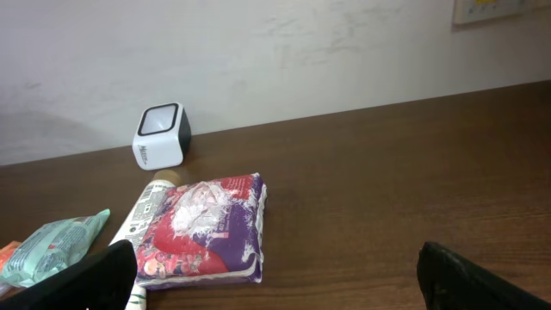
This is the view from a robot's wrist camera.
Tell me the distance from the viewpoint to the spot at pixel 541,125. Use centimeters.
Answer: 43.1 centimeters
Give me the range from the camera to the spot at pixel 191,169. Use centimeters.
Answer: 51.2 centimeters
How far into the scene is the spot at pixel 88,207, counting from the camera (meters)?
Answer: 0.464 meters
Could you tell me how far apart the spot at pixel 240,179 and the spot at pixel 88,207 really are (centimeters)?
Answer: 29.9 centimeters
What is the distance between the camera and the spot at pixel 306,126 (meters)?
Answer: 0.582 meters
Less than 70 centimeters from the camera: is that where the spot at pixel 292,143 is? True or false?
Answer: True
